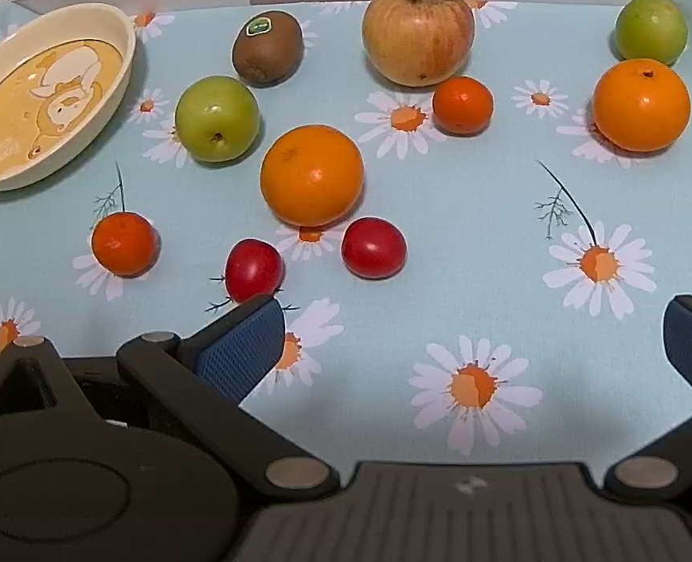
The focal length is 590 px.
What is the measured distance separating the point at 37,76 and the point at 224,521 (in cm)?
53.1

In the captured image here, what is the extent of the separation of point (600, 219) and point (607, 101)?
0.07m

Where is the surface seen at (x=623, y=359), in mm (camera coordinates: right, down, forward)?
(138, 45, 279)

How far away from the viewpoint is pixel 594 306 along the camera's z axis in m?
0.29

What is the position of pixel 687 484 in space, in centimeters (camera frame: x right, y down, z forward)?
(3.5, 2.4, 5.4)

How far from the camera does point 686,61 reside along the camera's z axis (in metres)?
0.36

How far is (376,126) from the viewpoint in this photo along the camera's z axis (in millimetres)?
380

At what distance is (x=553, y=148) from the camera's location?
34.8 centimetres

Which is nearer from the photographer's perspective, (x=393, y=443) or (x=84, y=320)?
(x=393, y=443)

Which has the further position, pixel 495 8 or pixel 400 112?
pixel 495 8

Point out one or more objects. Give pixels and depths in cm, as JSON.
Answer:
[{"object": "large apple", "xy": [418, 33], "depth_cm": 34.0}, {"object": "table", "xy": [621, 228], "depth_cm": 31.3}, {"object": "kiwi", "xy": [268, 48], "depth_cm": 38.8}]

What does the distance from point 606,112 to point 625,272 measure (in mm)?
99

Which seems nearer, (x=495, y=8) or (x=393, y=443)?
(x=393, y=443)

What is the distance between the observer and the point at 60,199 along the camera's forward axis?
0.40 metres

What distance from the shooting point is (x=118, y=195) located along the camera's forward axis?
0.39m

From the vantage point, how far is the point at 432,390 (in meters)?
0.29

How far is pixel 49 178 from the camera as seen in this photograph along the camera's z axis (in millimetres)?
407

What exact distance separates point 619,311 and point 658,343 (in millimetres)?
28
